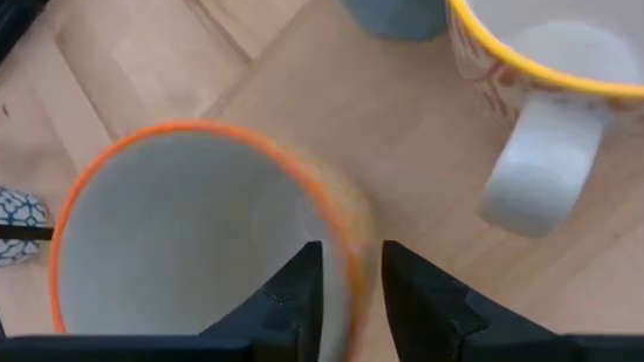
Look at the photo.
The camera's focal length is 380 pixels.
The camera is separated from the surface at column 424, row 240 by 7.3 in.
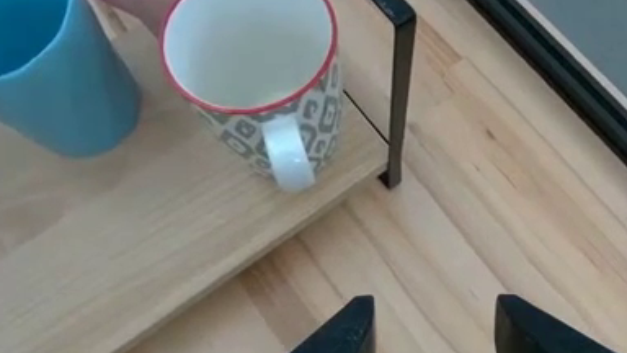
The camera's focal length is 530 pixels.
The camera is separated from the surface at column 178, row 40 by 10.9 in.
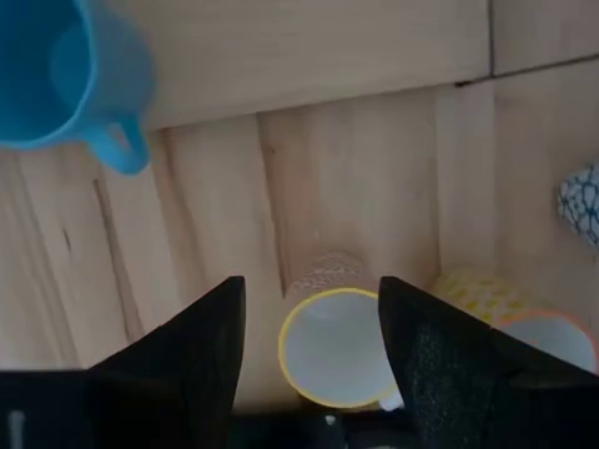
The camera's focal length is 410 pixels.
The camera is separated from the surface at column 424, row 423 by 3.2 in.
